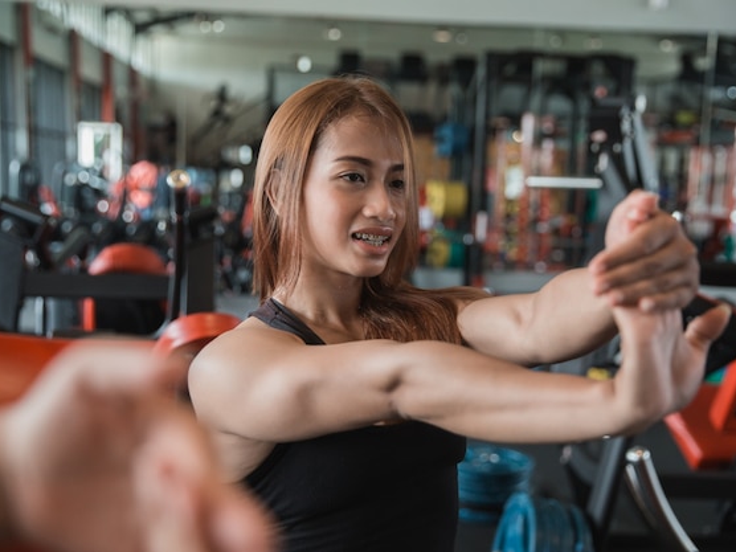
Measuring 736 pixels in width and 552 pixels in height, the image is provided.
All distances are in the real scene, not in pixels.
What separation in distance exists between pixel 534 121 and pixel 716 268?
6638 millimetres

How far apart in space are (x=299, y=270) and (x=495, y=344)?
0.32 meters

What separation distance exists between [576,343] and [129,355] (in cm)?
80

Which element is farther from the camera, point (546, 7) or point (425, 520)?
point (546, 7)

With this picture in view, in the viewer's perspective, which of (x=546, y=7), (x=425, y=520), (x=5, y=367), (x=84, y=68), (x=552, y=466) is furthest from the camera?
(x=84, y=68)

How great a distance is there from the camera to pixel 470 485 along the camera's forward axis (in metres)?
3.68

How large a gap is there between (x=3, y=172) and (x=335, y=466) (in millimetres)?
10724

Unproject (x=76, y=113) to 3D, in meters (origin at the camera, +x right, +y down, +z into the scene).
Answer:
(-4.49, -2.50, 12.56)

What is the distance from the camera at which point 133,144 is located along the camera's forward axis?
1231cm

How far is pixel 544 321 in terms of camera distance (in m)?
1.10

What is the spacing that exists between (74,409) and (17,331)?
10.5 feet

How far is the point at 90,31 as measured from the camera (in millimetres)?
12193

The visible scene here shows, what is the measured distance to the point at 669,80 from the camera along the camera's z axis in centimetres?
1003

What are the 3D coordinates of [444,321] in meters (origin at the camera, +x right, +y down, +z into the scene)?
(0.12, 0.07, 1.30)

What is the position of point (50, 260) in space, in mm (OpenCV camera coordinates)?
(-1423, -71, 3665)

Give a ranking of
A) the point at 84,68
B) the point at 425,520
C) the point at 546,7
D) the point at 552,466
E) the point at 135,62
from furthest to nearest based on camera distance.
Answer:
the point at 84,68 → the point at 135,62 → the point at 546,7 → the point at 552,466 → the point at 425,520

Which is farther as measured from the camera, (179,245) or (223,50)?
(223,50)

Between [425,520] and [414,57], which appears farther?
[414,57]

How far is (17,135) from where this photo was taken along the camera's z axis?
11000 millimetres

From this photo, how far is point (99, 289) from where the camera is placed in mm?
3021

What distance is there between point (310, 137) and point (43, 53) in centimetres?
1228

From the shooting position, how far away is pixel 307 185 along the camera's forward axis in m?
1.21

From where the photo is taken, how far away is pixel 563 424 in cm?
84
